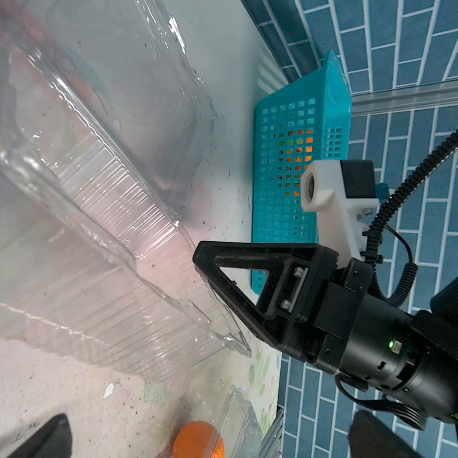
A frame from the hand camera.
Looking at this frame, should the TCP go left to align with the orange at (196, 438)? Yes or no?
Yes

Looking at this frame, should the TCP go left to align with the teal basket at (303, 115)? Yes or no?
No

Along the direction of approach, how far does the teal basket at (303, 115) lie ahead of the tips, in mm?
350 millimeters

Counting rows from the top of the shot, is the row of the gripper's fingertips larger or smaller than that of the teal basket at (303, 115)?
Larger

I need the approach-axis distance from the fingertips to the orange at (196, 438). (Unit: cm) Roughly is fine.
13 centimeters

